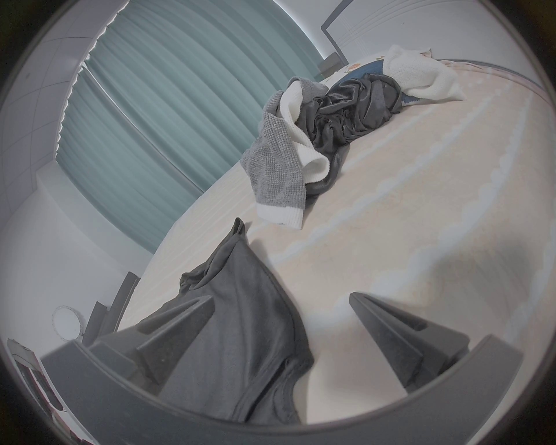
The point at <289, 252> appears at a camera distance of 15.6 centimetres.
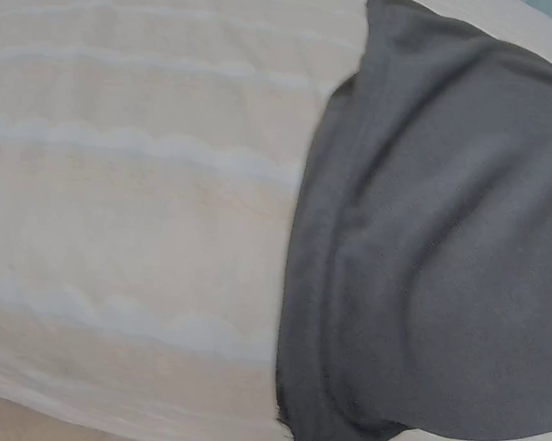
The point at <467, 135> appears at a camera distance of 18.0 centimetres.
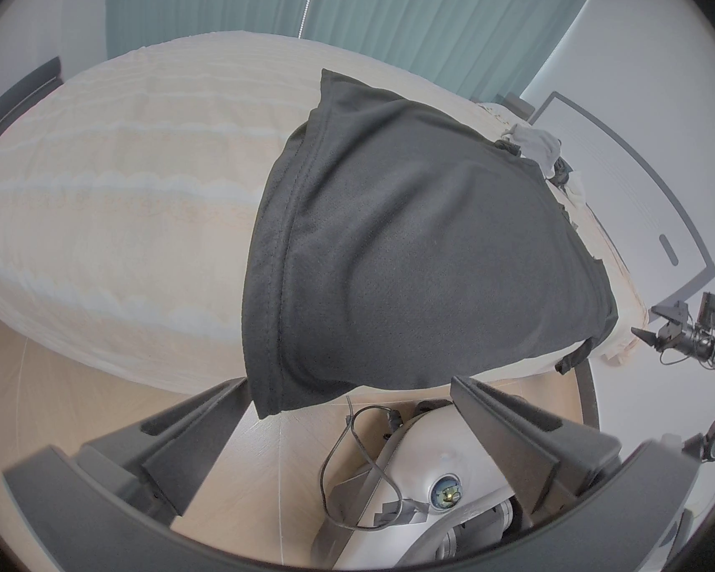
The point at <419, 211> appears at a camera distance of 14.7 centimetres.
